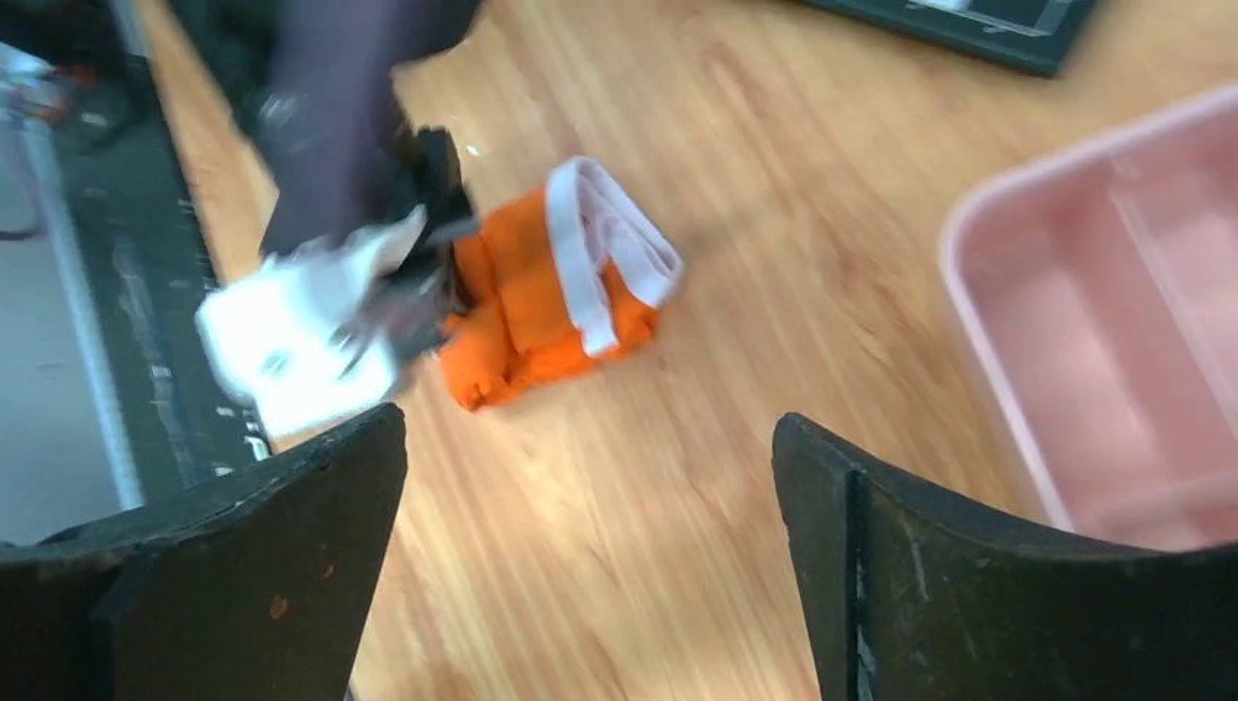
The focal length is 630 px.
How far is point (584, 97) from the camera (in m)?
0.36
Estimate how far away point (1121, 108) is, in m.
0.28
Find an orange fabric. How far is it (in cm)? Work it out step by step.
Pixel: (513, 349)
Edges: (489, 216), (565, 377)
Apparent span = sqrt((565 - 489)^2 + (377 - 216)^2) = 178 px
Actual span: about 10.0 cm
Depth = focal length * actual span / apparent span = 630 * 10.0 / 178 = 35.4 cm
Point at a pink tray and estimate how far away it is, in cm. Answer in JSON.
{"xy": [1089, 247], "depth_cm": 26.6}
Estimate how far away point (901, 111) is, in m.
0.30
